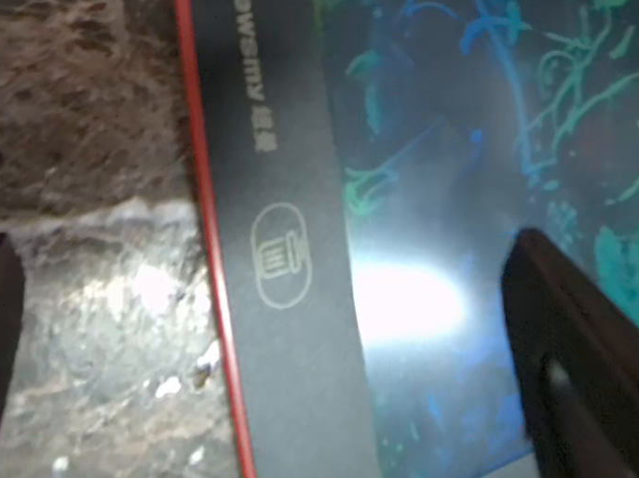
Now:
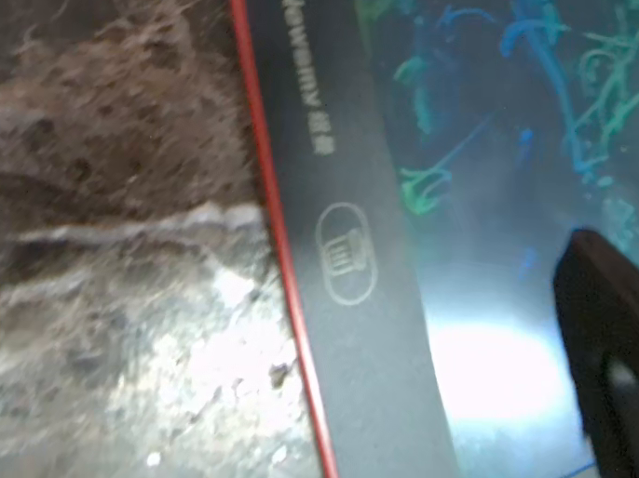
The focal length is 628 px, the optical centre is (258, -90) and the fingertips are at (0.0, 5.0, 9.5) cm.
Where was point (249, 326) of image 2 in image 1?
[172, 327]
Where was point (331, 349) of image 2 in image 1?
[258, 353]
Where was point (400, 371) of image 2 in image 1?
[329, 375]
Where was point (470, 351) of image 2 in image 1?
[400, 349]
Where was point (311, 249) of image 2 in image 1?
[244, 251]
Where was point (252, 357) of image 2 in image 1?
[173, 358]
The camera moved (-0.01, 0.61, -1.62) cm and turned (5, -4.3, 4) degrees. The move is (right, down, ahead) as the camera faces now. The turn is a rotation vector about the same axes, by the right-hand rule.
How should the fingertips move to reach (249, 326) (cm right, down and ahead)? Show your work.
In image 1: (172, 327)
Lens distortion: small
Corrected for the turn = (172, 327) rotated by (-5, 4.3, -4) degrees = (248, 412)
Parallax in y = 412 - 326 = 86 px
Pixels from centre = 412 - (-90) = 502 px
Depth = (focal length * move down - pixels from centre * move ahead) / parallax = (628 * 0.61 - 502 * (-1.62)) / 86 = (383.08 - (-813.24)) / 86 = 1196.32 / 86 = 13.9 cm
Right of the camera ~ -0.2 cm
Down from the camera ~ 8.6 cm
From the fingertips = (right, down, depth) - fingertips = (-0.2, 8.6, 13.9) - (0.0, 5.0, 9.5) = (-0.2, 3.6, 4.4) cm
Between the fingers? no
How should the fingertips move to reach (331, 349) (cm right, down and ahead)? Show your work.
In image 1: (258, 353)
Lens distortion: small
Corrected for the turn = (258, 353) rotated by (-5, 4.3, -4) degrees = (342, 440)
Parallax in y = 440 - 349 = 91 px
Pixels from centre = 440 - (-90) = 530 px
Depth = (focal length * move down - pixels from centre * move ahead) / parallax = (628 * 0.61 - 530 * (-1.62)) / 91 = (383.08 - (-858.6)) / 91 = 1241.68 / 91 = 13.6 cm
Right of the camera ~ 1.6 cm
Down from the camera ~ 8.9 cm
From the fingertips = (right, down, depth) - fingertips = (1.6, 8.9, 13.6) - (0.0, 5.0, 9.5) = (1.6, 3.9, 4.1) cm
Between the fingers? no
